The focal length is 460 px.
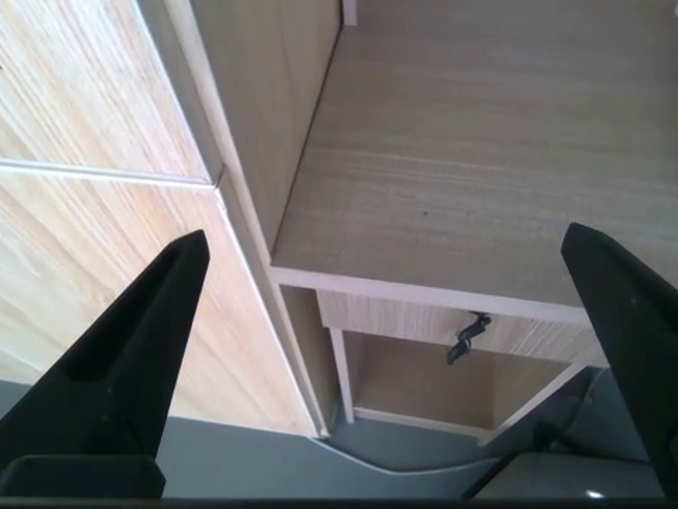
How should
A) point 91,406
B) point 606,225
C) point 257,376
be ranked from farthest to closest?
1. point 257,376
2. point 606,225
3. point 91,406

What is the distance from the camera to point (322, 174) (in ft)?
1.368

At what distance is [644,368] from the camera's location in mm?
93

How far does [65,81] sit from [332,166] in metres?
0.240

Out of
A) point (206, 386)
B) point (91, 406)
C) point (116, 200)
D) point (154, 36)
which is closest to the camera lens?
point (91, 406)

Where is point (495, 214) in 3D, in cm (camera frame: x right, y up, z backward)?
(13.3, 3.4, -38.9)

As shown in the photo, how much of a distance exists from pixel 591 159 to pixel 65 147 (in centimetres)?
42.1

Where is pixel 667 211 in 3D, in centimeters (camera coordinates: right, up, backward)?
(28.0, 3.7, -38.6)

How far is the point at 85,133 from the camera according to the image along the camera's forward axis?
0.807 ft

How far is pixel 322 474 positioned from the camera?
3.070 feet

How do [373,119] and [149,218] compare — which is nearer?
[149,218]

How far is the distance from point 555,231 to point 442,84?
201 mm

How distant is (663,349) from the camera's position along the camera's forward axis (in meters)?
0.088

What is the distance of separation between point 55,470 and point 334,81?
473mm

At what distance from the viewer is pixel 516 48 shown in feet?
1.668

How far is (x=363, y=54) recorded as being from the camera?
19.96 inches

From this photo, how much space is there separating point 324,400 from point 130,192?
1.911ft

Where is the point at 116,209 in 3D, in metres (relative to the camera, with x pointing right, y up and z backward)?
(-0.149, 0.029, -0.304)

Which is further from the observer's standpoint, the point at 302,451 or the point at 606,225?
the point at 302,451

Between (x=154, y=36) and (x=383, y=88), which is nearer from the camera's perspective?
(x=154, y=36)

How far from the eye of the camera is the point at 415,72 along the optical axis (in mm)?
488

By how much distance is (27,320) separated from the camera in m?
0.525

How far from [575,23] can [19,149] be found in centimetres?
57.7
